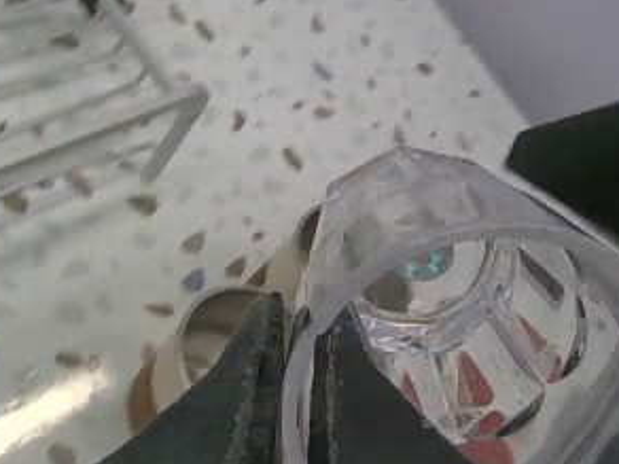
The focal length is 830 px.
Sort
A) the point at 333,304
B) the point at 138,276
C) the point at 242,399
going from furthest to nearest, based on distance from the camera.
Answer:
the point at 138,276 > the point at 333,304 > the point at 242,399

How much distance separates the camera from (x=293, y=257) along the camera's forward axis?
450mm

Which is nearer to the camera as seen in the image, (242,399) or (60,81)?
(242,399)

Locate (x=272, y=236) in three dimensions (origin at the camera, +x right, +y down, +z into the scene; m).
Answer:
(-0.024, 0.002, 0.553)

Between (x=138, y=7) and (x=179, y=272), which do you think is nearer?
(x=179, y=272)

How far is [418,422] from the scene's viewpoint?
0.295ft

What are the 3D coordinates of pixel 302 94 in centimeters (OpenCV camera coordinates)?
(-0.6, -10.7, 63.8)

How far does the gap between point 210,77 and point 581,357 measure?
1.559ft

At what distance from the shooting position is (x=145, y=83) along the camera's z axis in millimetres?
560

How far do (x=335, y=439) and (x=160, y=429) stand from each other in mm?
19

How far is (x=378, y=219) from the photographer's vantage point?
14.3cm

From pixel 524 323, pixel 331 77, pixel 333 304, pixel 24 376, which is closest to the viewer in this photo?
pixel 333 304

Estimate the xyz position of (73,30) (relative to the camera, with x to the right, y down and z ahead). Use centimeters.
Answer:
(-15.7, -13.4, 54.9)

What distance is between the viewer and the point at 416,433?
0.285ft

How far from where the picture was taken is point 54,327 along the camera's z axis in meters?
0.445

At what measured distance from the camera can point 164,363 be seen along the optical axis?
401 mm

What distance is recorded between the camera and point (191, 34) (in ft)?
1.982

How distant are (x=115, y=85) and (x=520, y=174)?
368 mm

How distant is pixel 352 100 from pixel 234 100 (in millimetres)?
115

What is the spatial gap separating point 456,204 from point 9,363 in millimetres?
341

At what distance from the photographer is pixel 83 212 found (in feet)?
1.599

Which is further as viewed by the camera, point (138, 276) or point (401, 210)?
point (138, 276)

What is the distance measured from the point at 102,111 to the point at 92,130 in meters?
0.140
